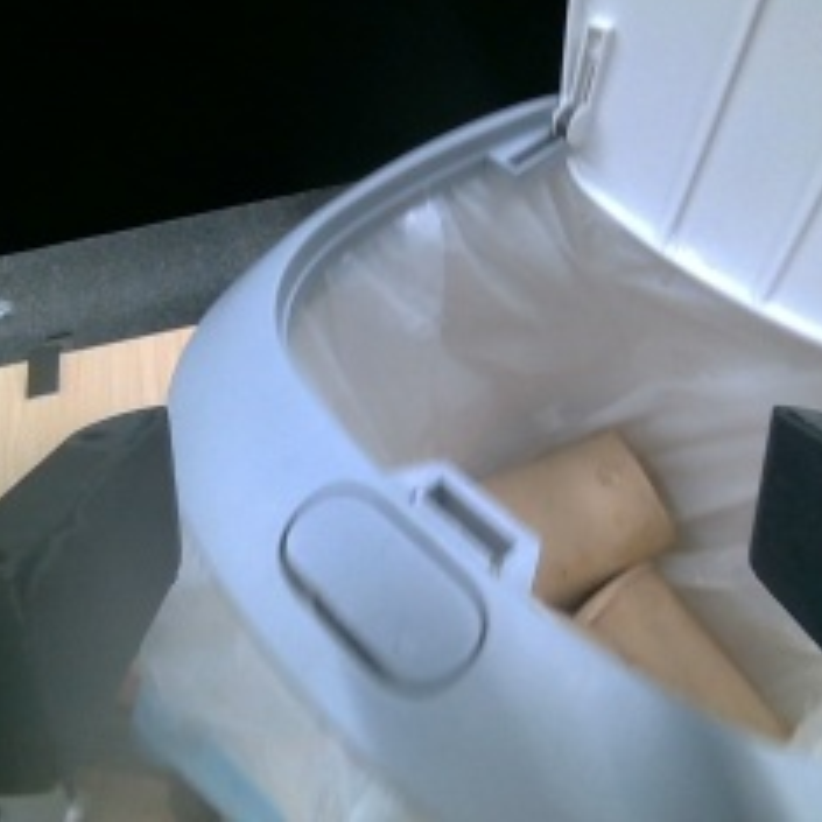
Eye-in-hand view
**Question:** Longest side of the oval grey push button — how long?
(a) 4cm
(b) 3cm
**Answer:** (a) 4cm

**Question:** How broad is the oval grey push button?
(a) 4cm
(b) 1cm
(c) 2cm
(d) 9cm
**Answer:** (c) 2cm

